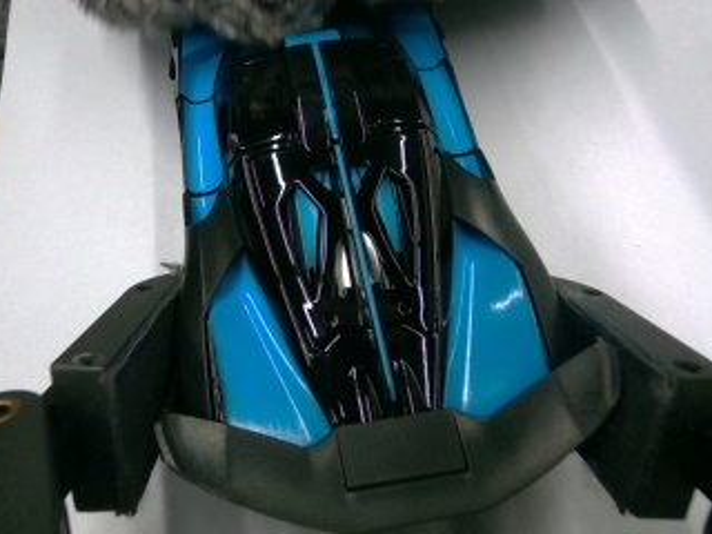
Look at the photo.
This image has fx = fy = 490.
Estimate the camera's range to the spot at pixel [675, 47]. Give it in centimeters. A rough figure will do. about 15 cm
Estimate the true distance between the spot at pixel [675, 47] and the spot at pixel [577, 466]. Give it in centimeters. A rough figure will do. about 13 cm
State how much farther from the camera the spot at pixel [10, 221] is than the spot at pixel [92, 495]. Give it in centimeters. A rough figure will do. about 5 cm
How far does the camera sit from the spot at pixel [577, 466]? Give it in centimeters. A rough figure will do. about 10 cm
Which object, the spot at pixel [277, 508] or the spot at pixel [379, 141], has more distance to the camera? the spot at pixel [379, 141]
Let me check the distance from the spot at pixel [337, 319] to the spot at pixel [277, 508]. Give it in centimeters. A rough figure will do. about 3 cm
how about the spot at pixel [337, 319], is it farther than 10 cm from the camera
Yes or no? no
Calculate the distance from the spot at pixel [10, 221] to the spot at pixel [379, 141]. Give it in centimeters. A rough figure will do. about 10 cm
